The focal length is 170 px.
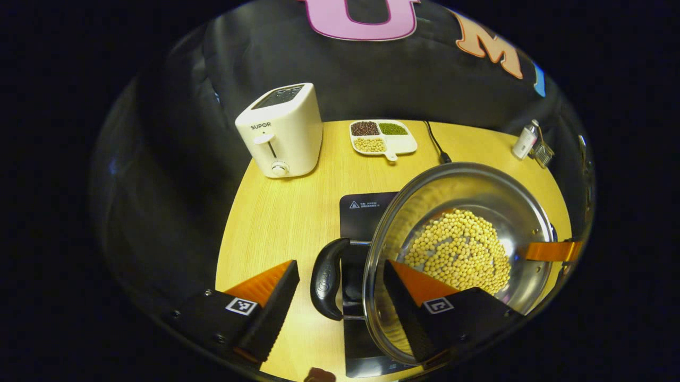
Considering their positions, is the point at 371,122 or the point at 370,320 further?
the point at 371,122

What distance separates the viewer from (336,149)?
37.2cm

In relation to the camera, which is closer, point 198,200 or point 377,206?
point 377,206

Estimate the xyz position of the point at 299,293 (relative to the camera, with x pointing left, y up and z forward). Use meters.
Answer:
(0.058, -0.161, 0.202)

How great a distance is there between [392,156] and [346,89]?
22.9 cm

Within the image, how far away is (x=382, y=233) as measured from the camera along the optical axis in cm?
13.2

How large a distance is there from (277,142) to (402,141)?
27.3 centimetres

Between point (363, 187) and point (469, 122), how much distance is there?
489 mm

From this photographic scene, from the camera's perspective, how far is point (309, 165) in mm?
311

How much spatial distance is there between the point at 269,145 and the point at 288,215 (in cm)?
13.7

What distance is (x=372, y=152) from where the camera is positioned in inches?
13.33

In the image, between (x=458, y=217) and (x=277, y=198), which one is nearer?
(x=458, y=217)

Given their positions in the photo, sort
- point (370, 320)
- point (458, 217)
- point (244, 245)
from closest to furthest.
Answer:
point (370, 320) → point (458, 217) → point (244, 245)

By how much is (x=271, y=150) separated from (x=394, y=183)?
0.23m

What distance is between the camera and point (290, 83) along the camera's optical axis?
321mm

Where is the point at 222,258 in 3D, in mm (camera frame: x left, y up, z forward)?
(216, -132, 235)

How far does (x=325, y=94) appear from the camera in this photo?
357 millimetres

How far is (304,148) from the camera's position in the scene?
0.895 ft

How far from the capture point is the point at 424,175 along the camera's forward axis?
155 millimetres

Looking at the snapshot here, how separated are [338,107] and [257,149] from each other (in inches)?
10.40

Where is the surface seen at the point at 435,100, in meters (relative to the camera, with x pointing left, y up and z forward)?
(-0.270, 0.305, 0.357)

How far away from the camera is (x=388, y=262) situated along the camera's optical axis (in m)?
0.13

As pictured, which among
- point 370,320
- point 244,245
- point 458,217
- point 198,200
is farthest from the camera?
point 198,200
